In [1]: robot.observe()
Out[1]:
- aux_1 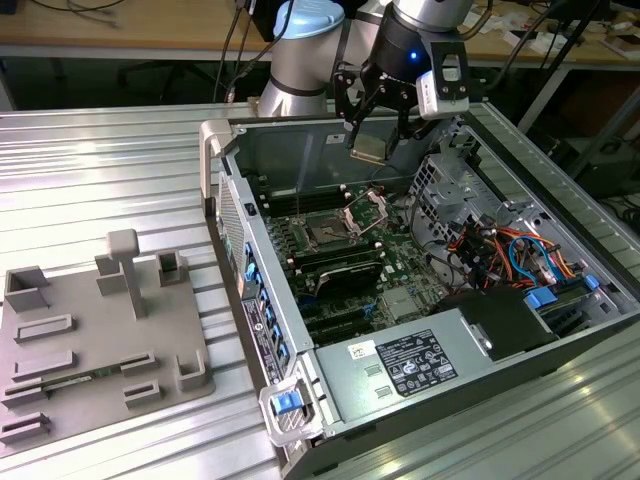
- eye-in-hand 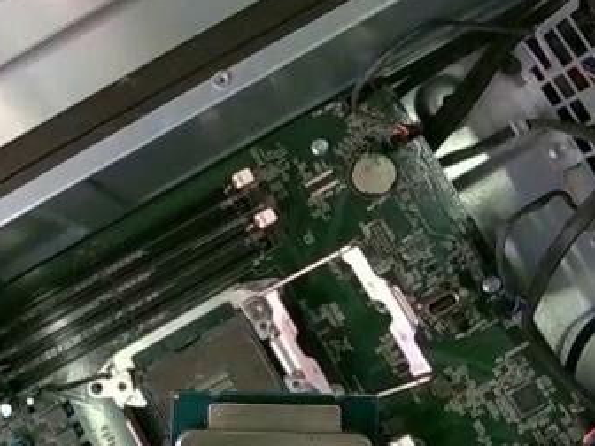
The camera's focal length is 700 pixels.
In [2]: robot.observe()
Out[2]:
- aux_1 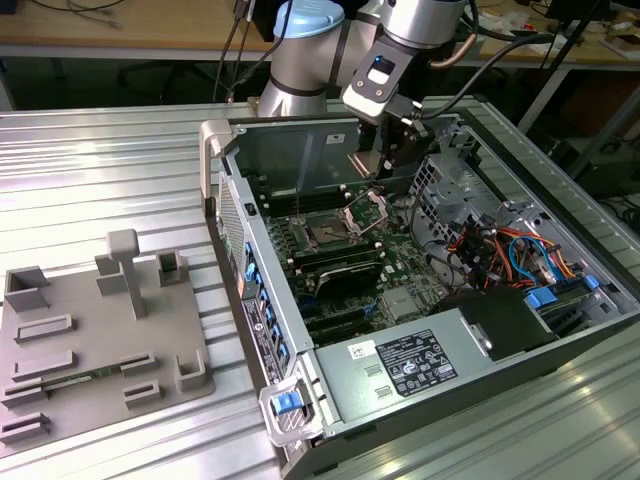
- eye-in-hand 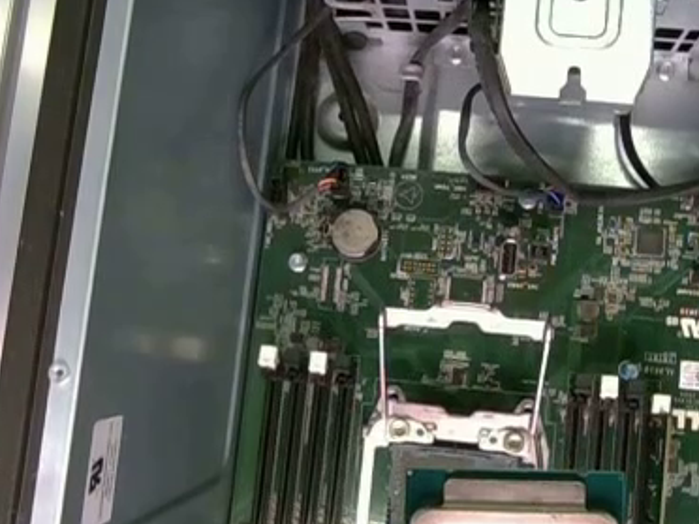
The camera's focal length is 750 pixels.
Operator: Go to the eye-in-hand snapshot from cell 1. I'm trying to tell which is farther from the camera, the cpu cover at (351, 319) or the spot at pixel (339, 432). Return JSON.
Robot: {"estimate": "cpu cover at (351, 319)"}
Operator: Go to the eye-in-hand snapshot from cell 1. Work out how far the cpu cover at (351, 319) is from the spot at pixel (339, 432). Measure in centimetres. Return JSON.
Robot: {"estimate_cm": 18}
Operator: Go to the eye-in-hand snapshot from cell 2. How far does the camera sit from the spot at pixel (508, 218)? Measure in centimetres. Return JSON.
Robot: {"estimate_cm": 31}
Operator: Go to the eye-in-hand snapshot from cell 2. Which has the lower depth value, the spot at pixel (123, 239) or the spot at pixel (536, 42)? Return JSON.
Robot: {"estimate": "spot at pixel (123, 239)"}
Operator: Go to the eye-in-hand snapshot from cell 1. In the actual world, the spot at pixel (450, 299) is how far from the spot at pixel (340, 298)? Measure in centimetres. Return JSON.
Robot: {"estimate_cm": 5}
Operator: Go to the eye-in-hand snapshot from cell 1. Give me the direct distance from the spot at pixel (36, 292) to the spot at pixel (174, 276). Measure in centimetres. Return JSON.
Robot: {"estimate_cm": 7}
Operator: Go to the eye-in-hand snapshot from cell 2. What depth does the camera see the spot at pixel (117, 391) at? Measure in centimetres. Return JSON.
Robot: {"estimate_cm": 21}
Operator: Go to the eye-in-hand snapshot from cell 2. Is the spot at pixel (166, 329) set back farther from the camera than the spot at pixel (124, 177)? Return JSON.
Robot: {"estimate": true}
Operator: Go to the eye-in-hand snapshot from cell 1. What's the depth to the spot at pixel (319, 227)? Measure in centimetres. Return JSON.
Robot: {"estimate_cm": 33}
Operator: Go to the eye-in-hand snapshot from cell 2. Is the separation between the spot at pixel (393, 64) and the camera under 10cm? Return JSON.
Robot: {"estimate": false}
